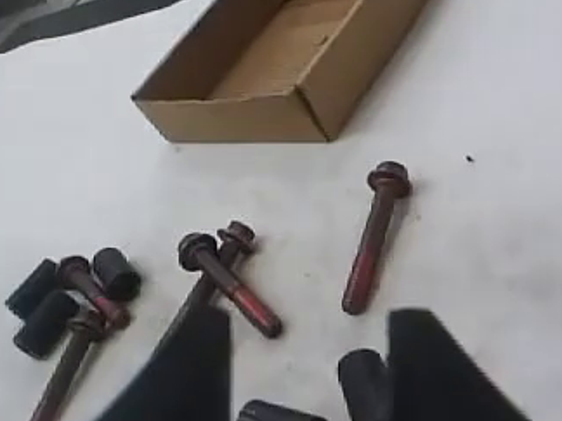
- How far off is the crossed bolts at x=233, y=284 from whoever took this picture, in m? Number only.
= 0.390
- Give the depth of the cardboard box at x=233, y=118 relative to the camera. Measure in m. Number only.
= 0.482
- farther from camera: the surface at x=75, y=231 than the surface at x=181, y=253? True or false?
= True
